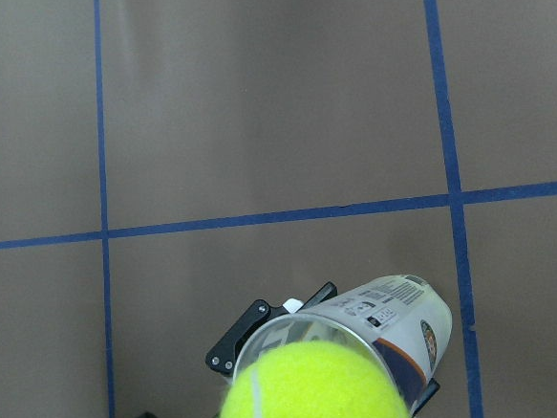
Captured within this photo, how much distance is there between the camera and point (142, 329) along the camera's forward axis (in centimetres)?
50.2

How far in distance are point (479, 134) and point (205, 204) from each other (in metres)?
0.270

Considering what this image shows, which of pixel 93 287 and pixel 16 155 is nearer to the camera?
pixel 93 287

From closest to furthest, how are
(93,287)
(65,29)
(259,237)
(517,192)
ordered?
(517,192)
(259,237)
(93,287)
(65,29)

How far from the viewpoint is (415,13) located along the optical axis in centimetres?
37.9

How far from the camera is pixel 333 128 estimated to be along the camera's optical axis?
408 millimetres

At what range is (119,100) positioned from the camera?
1.739ft

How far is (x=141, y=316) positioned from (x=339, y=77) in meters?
0.338

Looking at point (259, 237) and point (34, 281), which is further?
point (34, 281)

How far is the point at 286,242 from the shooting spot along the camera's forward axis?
0.425 m

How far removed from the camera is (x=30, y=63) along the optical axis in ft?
2.003

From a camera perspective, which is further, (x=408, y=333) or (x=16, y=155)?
(x=16, y=155)

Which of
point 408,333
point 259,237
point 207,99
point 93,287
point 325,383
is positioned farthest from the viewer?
point 93,287

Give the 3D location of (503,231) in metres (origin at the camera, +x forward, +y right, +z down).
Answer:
(0.342, 0.174, 0.017)

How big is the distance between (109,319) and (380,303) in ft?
1.285

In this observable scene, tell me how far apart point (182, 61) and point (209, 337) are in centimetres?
30.1

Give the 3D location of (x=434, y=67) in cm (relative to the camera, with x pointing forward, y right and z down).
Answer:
(37.0, 13.1, -11.9)

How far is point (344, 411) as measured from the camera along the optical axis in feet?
0.408

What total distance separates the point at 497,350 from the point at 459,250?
8.1 cm

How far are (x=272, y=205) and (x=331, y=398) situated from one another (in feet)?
1.028

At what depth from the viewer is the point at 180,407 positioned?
0.475 metres

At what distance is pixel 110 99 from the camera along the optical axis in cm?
53.8

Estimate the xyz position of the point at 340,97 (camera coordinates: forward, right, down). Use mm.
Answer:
(406, 57, -103)
